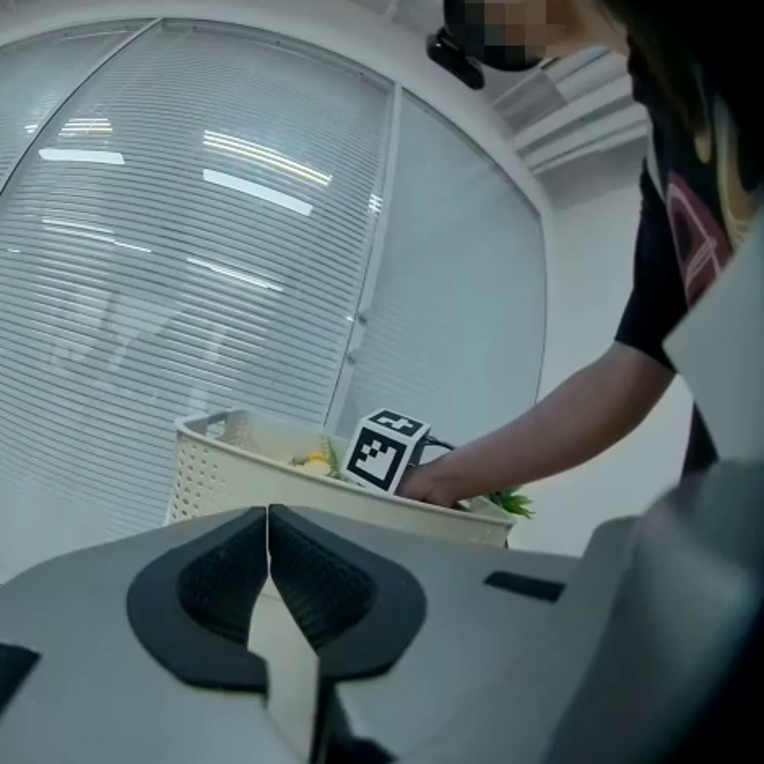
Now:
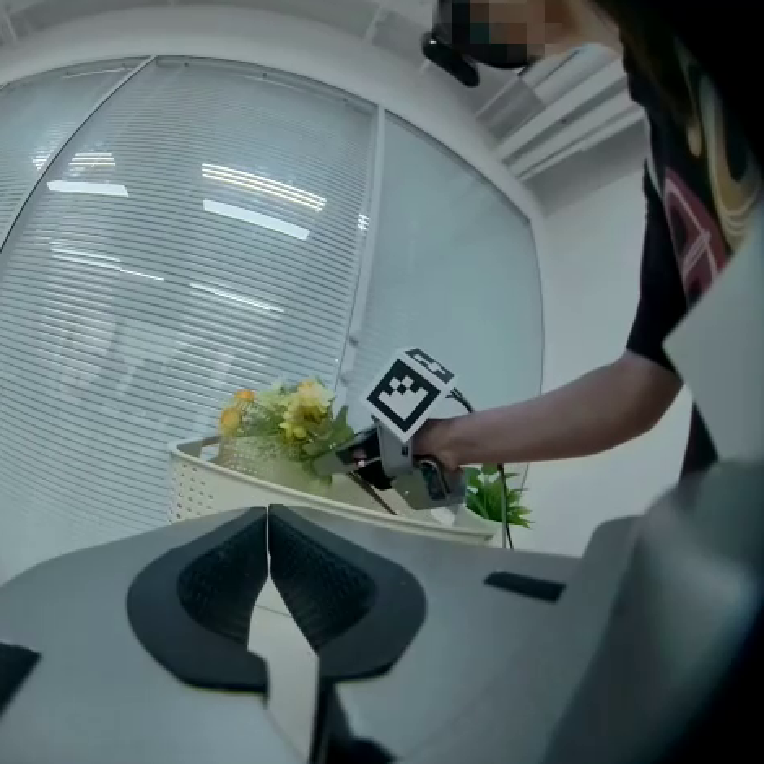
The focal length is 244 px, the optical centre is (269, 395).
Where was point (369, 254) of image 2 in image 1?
[376, 234]
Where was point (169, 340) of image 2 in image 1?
[165, 314]
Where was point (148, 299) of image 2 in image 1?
[145, 271]
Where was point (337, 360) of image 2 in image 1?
[343, 338]
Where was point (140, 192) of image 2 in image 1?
[137, 160]
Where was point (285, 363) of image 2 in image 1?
[286, 341]
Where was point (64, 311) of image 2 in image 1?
[55, 284]
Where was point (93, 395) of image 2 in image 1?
[87, 369]
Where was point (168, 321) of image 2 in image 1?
[165, 294]
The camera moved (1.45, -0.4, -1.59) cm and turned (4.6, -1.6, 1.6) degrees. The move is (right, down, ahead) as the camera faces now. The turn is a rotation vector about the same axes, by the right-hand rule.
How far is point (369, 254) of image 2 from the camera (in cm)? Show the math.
In image 1: (376, 234)
Lens distortion: too large to triangulate
Estimated depth ≈ 62.5 cm
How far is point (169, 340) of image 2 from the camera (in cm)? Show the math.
In image 1: (165, 314)
Lens distortion: small
With the camera's turn undone = (165, 314) rotated by (-4.6, 1.6, -1.6) degrees = (173, 339)
Disparity in x = 173 − 169 = 4 px, too small to triangulate
Estimated depth ≈ 55.4 cm
